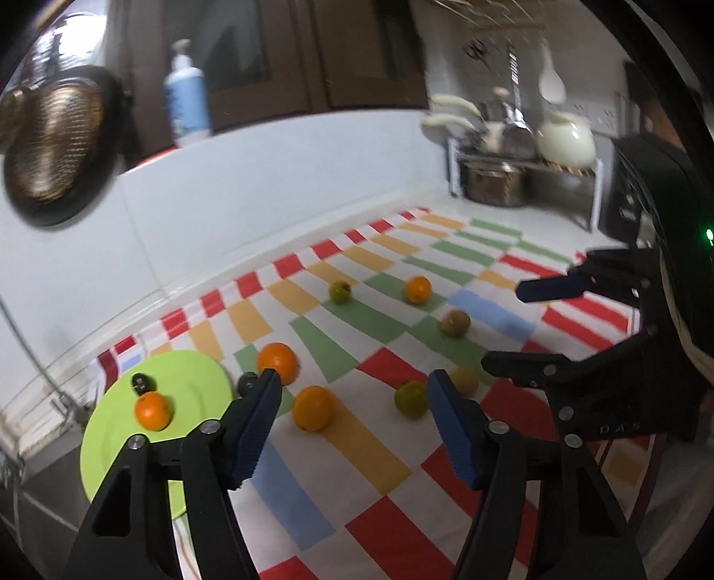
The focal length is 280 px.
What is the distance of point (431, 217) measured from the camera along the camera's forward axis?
553mm

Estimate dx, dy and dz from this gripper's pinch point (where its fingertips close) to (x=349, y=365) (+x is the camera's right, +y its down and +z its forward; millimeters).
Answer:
(-4, 25, 129)

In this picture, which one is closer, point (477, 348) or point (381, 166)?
point (477, 348)

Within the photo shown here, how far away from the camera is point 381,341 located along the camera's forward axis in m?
0.279

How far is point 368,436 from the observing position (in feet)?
0.636

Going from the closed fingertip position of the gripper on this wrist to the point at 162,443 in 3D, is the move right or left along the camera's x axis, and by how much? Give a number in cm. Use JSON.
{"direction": "left", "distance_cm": 6.3}

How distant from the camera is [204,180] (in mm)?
331

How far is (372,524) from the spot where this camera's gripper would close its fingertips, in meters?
0.110

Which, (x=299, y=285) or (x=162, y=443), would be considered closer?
(x=162, y=443)

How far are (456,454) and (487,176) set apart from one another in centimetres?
66.7

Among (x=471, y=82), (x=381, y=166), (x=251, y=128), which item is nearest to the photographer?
(x=251, y=128)

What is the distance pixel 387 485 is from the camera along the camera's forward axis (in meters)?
0.158

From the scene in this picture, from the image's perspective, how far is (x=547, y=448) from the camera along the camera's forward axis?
62mm

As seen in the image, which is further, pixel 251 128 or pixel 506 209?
pixel 506 209

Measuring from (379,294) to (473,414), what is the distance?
10.78 inches

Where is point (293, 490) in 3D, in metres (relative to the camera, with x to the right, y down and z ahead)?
(-0.043, 0.135, 0.161)

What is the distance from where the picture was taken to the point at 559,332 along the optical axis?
23.8 centimetres

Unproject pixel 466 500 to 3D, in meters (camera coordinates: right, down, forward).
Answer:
(0.075, 0.131, 0.136)

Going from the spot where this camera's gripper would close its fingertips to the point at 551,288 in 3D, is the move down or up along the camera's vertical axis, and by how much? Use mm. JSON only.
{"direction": "up", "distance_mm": 45}

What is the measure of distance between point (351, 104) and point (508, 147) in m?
0.379

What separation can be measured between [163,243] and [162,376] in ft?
0.636

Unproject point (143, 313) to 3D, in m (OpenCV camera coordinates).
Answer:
(-0.319, 0.016, 0.327)

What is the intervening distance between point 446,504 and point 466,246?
15.52 inches

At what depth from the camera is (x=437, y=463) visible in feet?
0.541

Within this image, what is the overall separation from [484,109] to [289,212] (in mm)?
549

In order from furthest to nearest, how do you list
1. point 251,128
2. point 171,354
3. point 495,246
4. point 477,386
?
point 495,246 → point 251,128 → point 171,354 → point 477,386

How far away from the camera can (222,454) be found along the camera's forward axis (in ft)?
0.212
